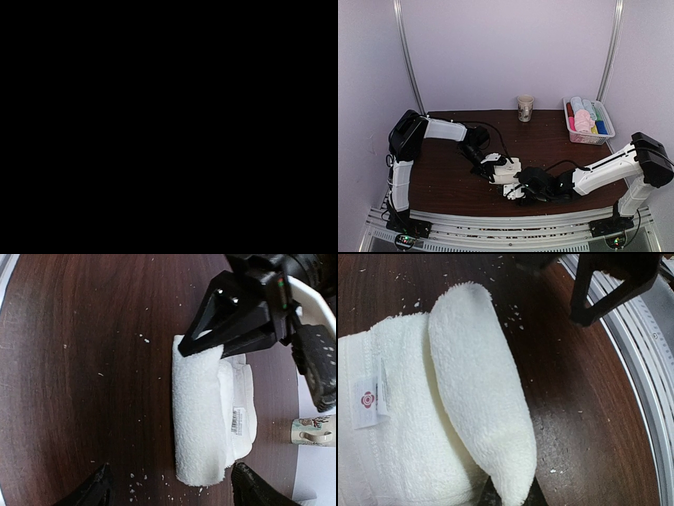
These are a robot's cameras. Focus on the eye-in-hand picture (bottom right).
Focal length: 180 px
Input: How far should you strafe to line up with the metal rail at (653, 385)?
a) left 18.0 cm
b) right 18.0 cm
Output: b) right 18.0 cm
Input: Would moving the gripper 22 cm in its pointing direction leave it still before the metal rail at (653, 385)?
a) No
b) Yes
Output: a) No
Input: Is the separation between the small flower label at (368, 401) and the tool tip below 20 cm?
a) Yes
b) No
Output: a) Yes
